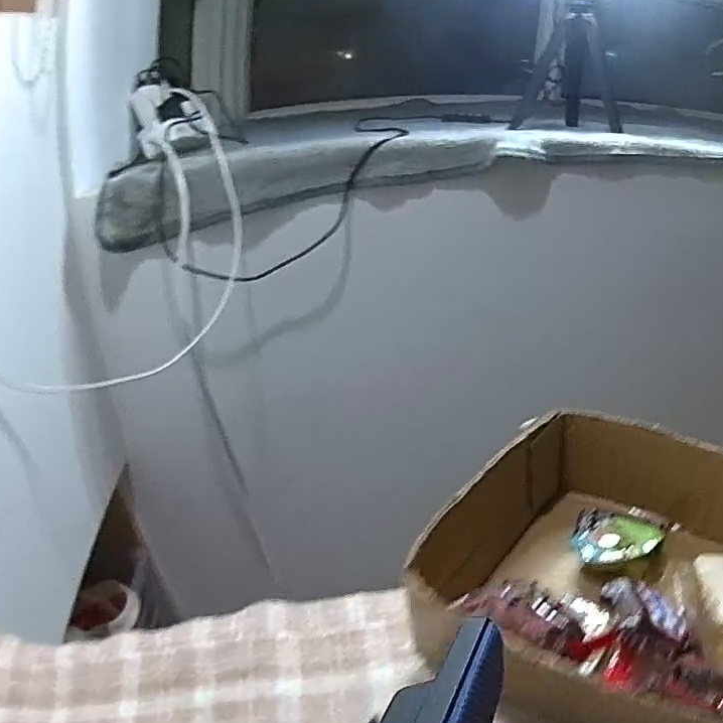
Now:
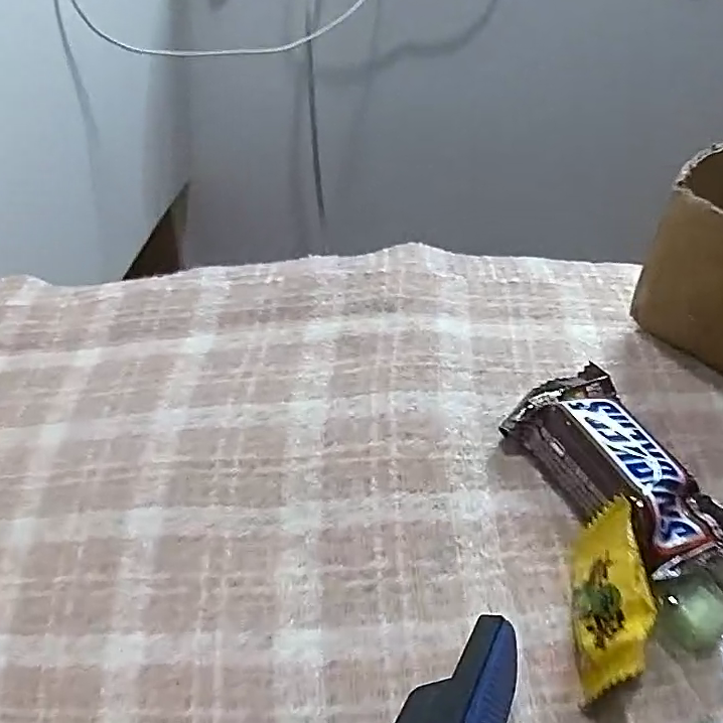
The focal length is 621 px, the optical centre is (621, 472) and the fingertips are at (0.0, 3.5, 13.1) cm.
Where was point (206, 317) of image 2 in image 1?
[130, 686]
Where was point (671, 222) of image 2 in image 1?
[410, 603]
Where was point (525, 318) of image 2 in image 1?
[339, 670]
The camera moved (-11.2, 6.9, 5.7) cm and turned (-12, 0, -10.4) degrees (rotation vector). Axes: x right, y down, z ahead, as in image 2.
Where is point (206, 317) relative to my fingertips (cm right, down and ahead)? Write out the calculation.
In image 1: (130, 686)
Lens distortion: too large to triangulate
Estimated depth ~ 18.2 cm
Right of the camera ~ -14.9 cm
Down from the camera ~ -5.6 cm
From the fingertips = (right, down, depth) - fingertips = (-14.9, -5.6, 18.2) - (0.0, 3.5, 13.1) = (-14.9, -9.1, 5.1) cm
Between the fingers? no
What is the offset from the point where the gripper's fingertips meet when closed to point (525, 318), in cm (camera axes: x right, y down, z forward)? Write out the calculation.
In image 1: (339, 670)
Lens distortion: too large to triangulate
Estimated depth ~ 22.3 cm
Right of the camera ~ -3.6 cm
Down from the camera ~ -5.7 cm
From the fingertips = (right, down, depth) - fingertips = (-3.6, -5.7, 22.3) - (0.0, 3.5, 13.1) = (-3.6, -9.2, 9.2) cm
Between the fingers? no
